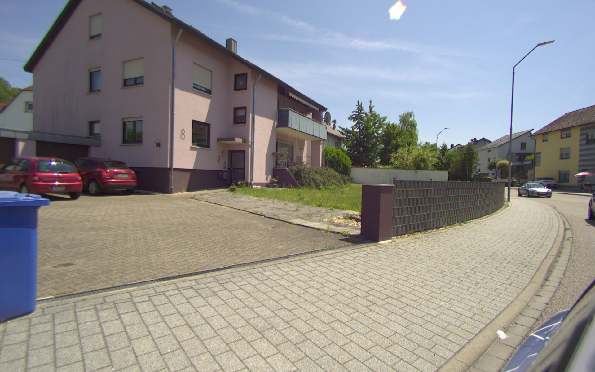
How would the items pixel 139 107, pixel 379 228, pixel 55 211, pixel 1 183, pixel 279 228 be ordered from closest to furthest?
pixel 379 228 < pixel 279 228 < pixel 55 211 < pixel 1 183 < pixel 139 107

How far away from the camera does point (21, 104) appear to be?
35.6 m

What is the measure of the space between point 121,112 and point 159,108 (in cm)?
290

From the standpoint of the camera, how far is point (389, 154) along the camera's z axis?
37.8 metres

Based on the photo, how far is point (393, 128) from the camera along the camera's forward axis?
126 feet

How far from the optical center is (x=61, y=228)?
6474 millimetres

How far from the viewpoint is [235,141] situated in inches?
674

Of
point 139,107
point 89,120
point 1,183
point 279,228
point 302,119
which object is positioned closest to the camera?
point 279,228

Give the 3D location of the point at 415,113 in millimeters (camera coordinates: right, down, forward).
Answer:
(18644, -10147, 47236)

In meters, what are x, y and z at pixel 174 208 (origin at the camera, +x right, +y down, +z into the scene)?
(-3.90, 0.80, 10.03)

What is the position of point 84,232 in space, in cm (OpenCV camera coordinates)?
(-421, 97, 618)

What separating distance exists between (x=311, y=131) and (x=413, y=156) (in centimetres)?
1246

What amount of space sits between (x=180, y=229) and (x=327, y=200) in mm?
6852

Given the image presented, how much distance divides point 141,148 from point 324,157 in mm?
20277

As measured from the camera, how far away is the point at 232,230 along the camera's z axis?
693cm

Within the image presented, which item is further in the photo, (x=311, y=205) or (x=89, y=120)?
(x=89, y=120)

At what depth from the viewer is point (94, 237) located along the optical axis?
580cm

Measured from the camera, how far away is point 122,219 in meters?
7.72

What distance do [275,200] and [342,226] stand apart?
5.57 m

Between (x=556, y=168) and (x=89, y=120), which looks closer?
(x=89, y=120)

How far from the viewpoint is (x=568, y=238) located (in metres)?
8.12

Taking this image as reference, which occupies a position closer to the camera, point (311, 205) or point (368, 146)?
point (311, 205)

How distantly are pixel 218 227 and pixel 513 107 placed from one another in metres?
20.7
